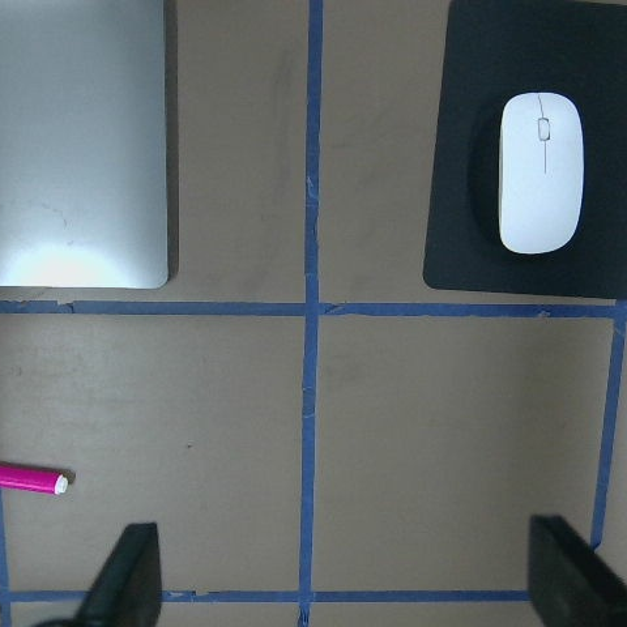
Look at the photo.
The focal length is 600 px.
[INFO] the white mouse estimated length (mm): 111
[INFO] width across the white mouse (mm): 59
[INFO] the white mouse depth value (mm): 417
